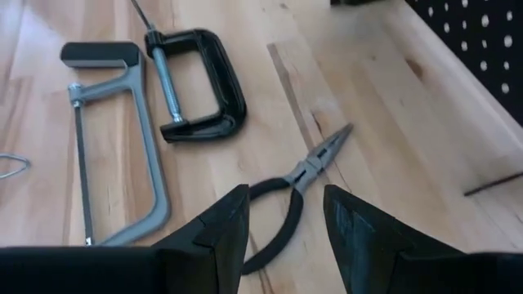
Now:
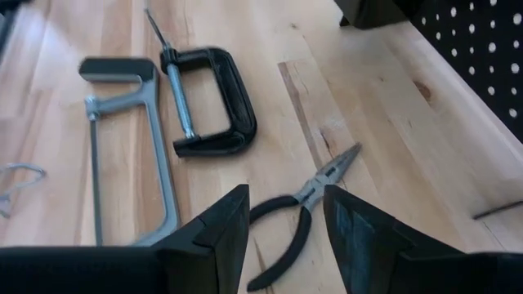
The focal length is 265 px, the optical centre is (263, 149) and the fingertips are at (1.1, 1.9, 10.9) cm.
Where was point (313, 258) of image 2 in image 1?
[305, 239]
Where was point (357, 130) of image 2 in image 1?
[349, 110]
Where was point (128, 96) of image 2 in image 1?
[113, 82]
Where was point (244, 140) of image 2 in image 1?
[234, 124]
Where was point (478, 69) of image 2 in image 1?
[470, 44]
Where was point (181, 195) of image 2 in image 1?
[170, 181]
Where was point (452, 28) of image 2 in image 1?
[445, 2]
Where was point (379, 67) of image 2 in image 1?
[370, 45]
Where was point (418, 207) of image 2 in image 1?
[411, 187]
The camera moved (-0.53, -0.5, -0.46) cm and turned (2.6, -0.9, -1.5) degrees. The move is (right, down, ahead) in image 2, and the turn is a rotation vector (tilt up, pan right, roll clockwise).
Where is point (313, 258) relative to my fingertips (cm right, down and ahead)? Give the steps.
Match in image 1: (305, 239)
Lens distortion: small
Without the rotation = (305, 239) rotated by (-2.6, 0.9, 1.5) degrees = (307, 254)
Shift in x = 307 - 313 = -6 px, too small to triangulate
Depth by eye ≈ 20.8 cm
Right of the camera = (x - centre x) * depth / focal length = (313 - 263) * 20.8 / 265 = 3.9 cm
Down from the camera = (y - centre y) * depth / focal length = (258 - 149) * 20.8 / 265 = 8.6 cm
From the fingertips = (right, down, depth) - fingertips = (3.9, 8.6, 20.8) - (1.1, 1.9, 10.9) = (2.8, 6.7, 9.9) cm
If I closed now, would that point be between the fingertips? no
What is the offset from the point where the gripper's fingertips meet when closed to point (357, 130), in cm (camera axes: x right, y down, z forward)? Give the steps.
Match in image 1: (349, 110)
Lens distortion: small
Without the rotation = (349, 110) rotated by (-2.6, 0.9, 1.5) degrees = (354, 124)
Shift in y = 124 - 130 = -6 px, too small to triangulate
Depth by eye ≈ 26.0 cm
Right of the camera = (x - centre x) * depth / focal length = (357 - 263) * 26.0 / 265 = 9.2 cm
Down from the camera = (y - centre y) * depth / focal length = (130 - 149) * 26.0 / 265 = -1.9 cm
From the fingertips = (right, down, depth) - fingertips = (9.2, -1.9, 26.0) - (1.1, 1.9, 10.9) = (8.1, -3.8, 15.1) cm
If I closed now, would that point be between the fingertips? no
